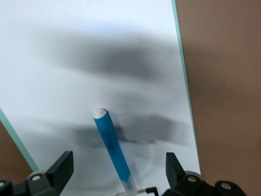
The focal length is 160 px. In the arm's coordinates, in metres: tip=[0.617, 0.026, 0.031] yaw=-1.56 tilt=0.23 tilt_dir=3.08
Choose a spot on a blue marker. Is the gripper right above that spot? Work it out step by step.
Blue marker: at (112, 149)
Spot straight below the gripper: (122, 138)
Error right in the image ≈ -0.012 m
Error up in the image ≈ -0.008 m
Image right, in the arm's axes = (cos(yaw), sin(yaw)) = (cos(-1.56), sin(-1.56)) = (0.011, -1.000)
Image up, in the arm's axes = (-sin(yaw), cos(yaw)) = (1.000, 0.011)
Move = error right × image right + error up × image up = -0.012 × (0.011, -1.000) + (-0.008) × (1.000, 0.011) = (-0.008, 0.012) m
Target = tip + move = (0.617, 0.026) + (-0.008, 0.012) = (0.609, 0.038) m
Distance to move = √((-0.008)² + 0.012²) = 0.014 m
Lined up (within 0.02 m)? 0.014 < 0.02, so yes
